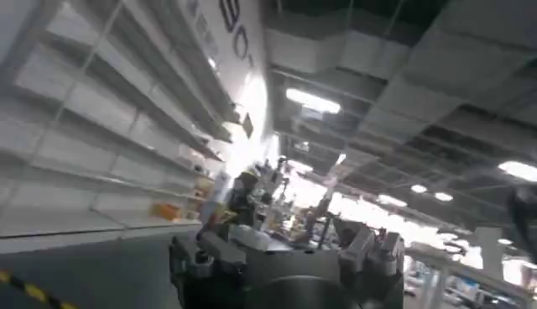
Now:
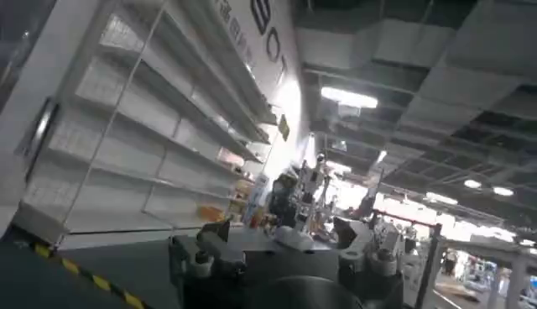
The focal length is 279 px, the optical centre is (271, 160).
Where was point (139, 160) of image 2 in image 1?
[89, 157]
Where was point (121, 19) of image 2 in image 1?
[73, 7]
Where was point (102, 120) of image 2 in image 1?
[47, 113]
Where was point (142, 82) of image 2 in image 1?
[96, 75]
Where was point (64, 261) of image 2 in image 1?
out of view
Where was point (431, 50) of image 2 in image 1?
[390, 64]
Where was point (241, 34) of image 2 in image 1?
[208, 30]
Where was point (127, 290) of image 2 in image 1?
[64, 301]
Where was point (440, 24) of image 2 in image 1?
[399, 41]
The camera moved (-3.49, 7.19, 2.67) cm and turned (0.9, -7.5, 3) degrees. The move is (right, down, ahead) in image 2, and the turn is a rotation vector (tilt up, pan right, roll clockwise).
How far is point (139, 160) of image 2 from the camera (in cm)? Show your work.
In image 1: (89, 157)
Lens distortion: small
With the camera's turn undone = (89, 157) rotated by (-0.9, 7.5, -3) degrees = (137, 169)
Disparity in y = 169 − 160 = 9 px, too small to triangulate
Depth by eye ≈ 225.6 cm
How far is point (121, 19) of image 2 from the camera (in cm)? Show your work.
In image 1: (73, 7)
Lens distortion: small
With the camera's turn undone = (73, 7) rotated by (-0.9, 7.5, -3) degrees = (118, 33)
Disparity in y = 33 − 19 = 14 px
Pixels from centre = 33 − 160 = -127 px
Depth = (focal length × move down − pixels from centre × move ahead) ÷ disparity = (279 × 7.19 − (-127) × 2.67) ÷ 14 = (2006.01 − (-339.09)) ÷ 14 = 2345.1 ÷ 14 = 167.5 cm
